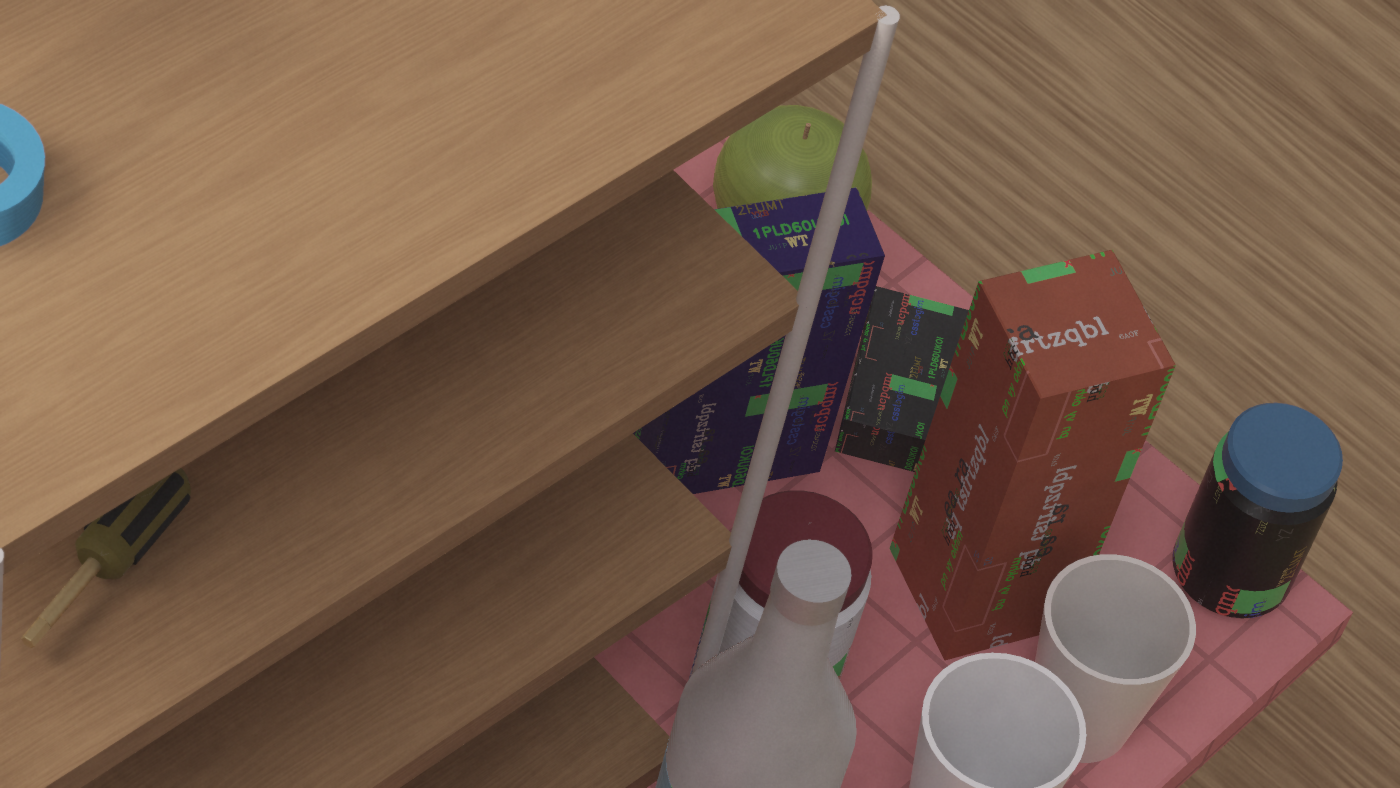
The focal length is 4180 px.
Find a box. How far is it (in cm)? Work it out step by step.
Position in the image: (1028, 447)
Endpoints: (931, 423), (1125, 487)
Span in pixels = √((1125 - 931)² + (487 - 423)²) = 204 px
Real span ≈ 9.6 cm
Depth = focal length × real span / span in pixels = 4180 × 9.6 / 204 = 196.7 cm
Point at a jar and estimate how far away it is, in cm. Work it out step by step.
Position in the image: (1258, 510)
Endpoints: (1200, 484), (1315, 535)
Span in pixels = √((1315 - 1200)² + (535 - 484)²) = 126 px
Real span ≈ 5.9 cm
Depth = focal length × real span / span in pixels = 4180 × 5.9 / 126 = 195.7 cm
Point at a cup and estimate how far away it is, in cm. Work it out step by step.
Position in the image: (1114, 641)
Endpoints: (1043, 610), (1159, 695)
Span in pixels = √((1159 - 1043)² + (695 - 610)²) = 144 px
Real span ≈ 6.9 cm
Depth = focal length × real span / span in pixels = 4180 × 6.9 / 144 = 200.3 cm
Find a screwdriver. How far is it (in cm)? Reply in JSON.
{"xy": [117, 543], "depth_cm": 152.3}
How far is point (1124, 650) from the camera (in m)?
1.992
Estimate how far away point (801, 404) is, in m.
2.009
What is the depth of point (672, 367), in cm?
163.5
